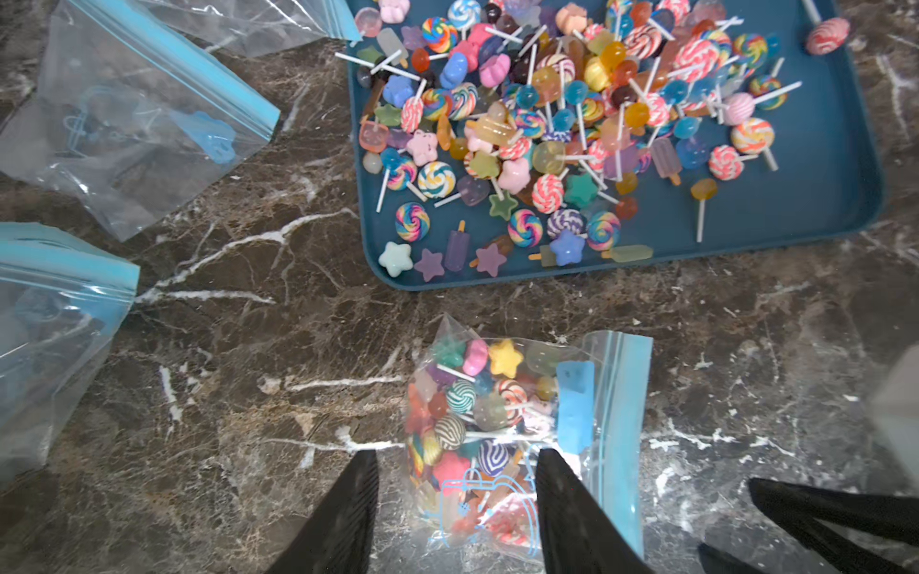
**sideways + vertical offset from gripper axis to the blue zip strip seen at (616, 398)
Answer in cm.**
right 8.9 cm; down 4.3 cm

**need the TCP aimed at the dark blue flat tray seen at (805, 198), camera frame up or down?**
up

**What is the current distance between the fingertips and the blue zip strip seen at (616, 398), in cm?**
about 12.1 cm

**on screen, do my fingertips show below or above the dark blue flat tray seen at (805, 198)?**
below

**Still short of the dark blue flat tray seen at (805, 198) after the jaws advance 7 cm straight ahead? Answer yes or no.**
yes

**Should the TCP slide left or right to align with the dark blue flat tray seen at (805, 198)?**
right

